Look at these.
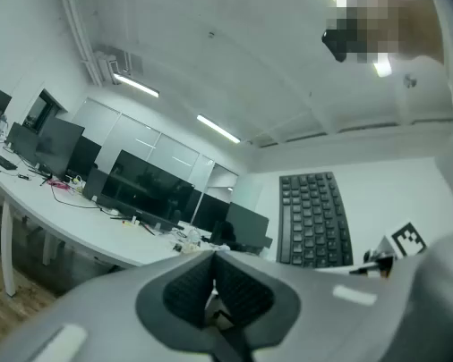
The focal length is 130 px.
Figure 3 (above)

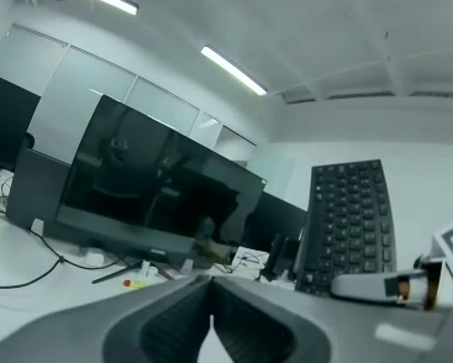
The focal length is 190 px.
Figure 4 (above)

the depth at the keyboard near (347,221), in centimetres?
26
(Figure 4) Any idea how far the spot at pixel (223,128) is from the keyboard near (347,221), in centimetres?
341
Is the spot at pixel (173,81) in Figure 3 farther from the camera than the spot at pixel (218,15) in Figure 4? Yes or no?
yes
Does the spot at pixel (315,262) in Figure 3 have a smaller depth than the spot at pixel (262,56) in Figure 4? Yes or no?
yes
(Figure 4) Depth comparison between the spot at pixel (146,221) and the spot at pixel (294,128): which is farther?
spot at pixel (294,128)
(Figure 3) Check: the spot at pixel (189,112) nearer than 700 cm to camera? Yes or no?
yes
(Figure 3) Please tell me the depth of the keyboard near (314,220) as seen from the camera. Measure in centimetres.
23
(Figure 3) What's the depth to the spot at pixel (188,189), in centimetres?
103
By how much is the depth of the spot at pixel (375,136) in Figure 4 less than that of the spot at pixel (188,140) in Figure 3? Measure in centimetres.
110
